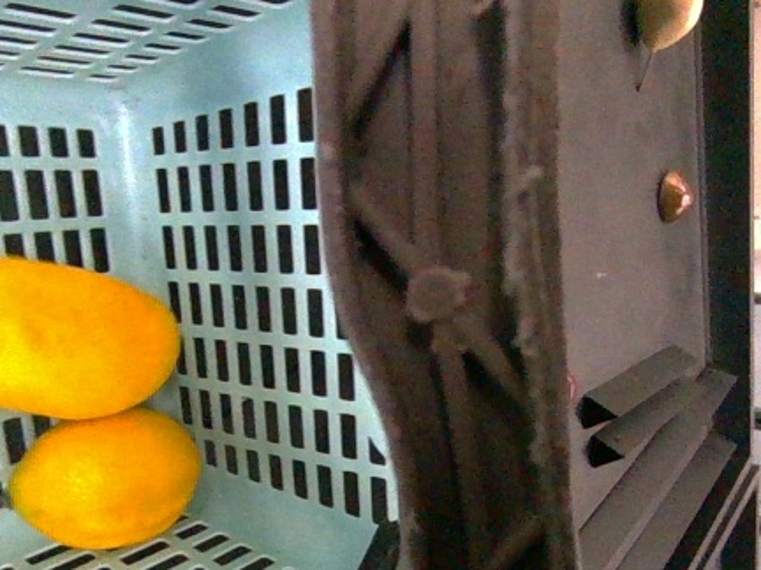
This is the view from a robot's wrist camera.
Query: I'd like to know the distance between the basket located at (96, 115) and the lemon located at (99, 484). [m] Digits only.
Result: 0.165
Query: how far away is the basket located at (96, 115) from the camera in this shot
[m] Digits only.
Result: 0.315
Query: What's the real length of the lemon located at (99, 484), longest dimension, in m? Digits only.
Result: 0.081
Query: What's the camera depth reading for the lemon located at (99, 484), in m? Digits only.
Result: 0.297
Query: Do you know how wide the lemon located at (99, 484) is, in m? Digits only.
Result: 0.056
